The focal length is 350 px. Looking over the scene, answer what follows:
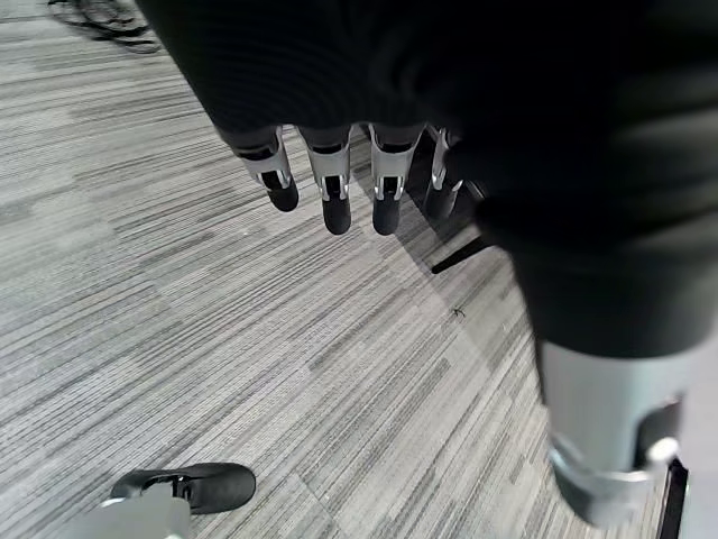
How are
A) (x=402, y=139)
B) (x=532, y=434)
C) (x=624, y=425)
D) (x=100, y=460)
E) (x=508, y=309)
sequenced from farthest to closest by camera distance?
(x=508, y=309) → (x=532, y=434) → (x=100, y=460) → (x=402, y=139) → (x=624, y=425)

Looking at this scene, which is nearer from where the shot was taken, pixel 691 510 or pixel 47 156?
pixel 47 156

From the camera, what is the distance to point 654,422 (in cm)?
6.4

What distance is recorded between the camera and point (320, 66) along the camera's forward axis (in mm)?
62

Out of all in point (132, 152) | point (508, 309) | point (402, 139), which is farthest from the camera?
point (508, 309)

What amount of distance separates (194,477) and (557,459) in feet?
1.593

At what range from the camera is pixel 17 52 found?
1.835 feet

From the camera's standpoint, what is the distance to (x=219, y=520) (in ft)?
1.649

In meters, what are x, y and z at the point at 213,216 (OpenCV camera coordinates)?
(-0.277, -0.133, 0.643)

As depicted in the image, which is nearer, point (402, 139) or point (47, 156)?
point (402, 139)

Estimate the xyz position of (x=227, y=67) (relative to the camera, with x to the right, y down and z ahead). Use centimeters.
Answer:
(-2.7, -4.3, 6.8)

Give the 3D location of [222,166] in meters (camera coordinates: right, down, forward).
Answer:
(-0.277, -0.237, 0.684)

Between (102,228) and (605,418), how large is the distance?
0.669m

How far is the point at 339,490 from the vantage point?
1.977ft

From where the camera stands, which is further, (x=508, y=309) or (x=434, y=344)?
(x=508, y=309)

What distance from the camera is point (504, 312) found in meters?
1.065

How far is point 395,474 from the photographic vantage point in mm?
669

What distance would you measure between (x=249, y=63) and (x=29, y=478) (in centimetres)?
58.6

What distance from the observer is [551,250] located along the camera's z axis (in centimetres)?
5.7

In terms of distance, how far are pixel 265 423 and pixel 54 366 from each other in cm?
29.4

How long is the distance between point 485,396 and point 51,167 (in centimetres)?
97.0

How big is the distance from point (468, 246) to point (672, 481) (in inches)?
40.19

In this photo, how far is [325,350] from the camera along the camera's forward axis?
2.201 feet
